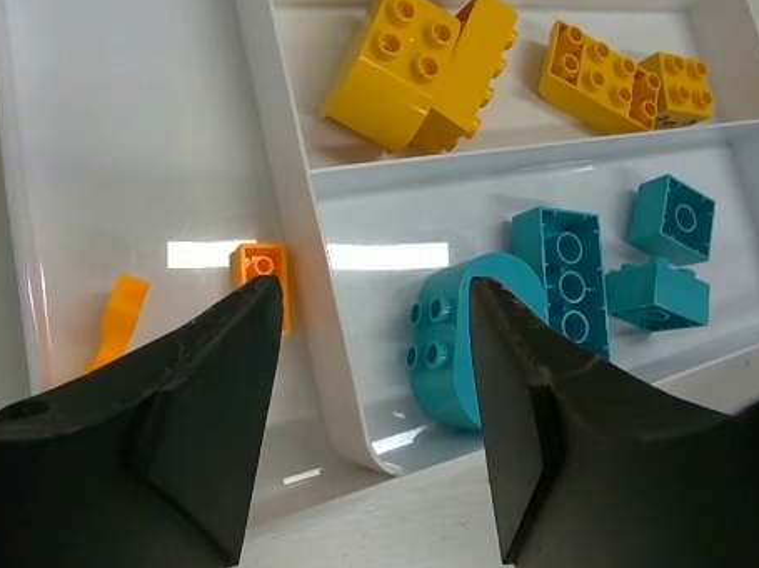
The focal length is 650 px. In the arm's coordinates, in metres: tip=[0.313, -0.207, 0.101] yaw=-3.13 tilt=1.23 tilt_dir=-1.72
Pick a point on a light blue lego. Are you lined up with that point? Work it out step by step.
Light blue lego: pixel (441, 352)
Spot straight below the gripper: (283, 338)
Gap right in the image ≈ 0.048 m
Gap up in the image ≈ -0.006 m
Image right, in the arm's axes = (cos(yaw), sin(yaw)) = (cos(-3.13), sin(-3.13)) = (-1.000, -0.012)
Image up, in the arm's axes = (-sin(yaw), cos(yaw)) = (0.012, -1.000)
Move = gap right * image right + gap up * image up = 0.048 * (-1.000, -0.012) + (-0.006) * (0.012, -1.000) = (-0.048, 0.005) m
Target = tip + move = (0.313, -0.207) + (-0.048, 0.005) = (0.265, -0.202) m
Length of the move = sqrt((-0.048)^2 + 0.005^2) = 0.048 m
Lined up (within 0.02 m)? 0.048 >= 0.02, so no
